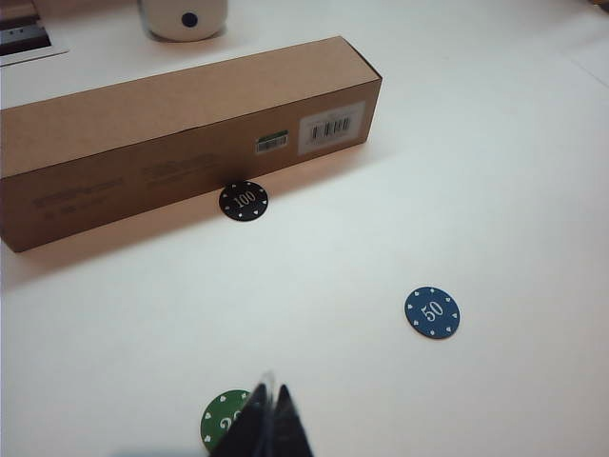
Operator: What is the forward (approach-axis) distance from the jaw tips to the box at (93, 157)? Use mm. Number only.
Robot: 196
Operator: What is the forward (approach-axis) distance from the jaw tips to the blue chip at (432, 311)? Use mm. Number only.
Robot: 176
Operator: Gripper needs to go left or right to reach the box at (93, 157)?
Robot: left
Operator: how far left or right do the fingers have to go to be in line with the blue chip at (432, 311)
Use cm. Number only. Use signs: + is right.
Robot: +9.2
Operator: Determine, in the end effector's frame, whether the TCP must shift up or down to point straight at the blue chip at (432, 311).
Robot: down
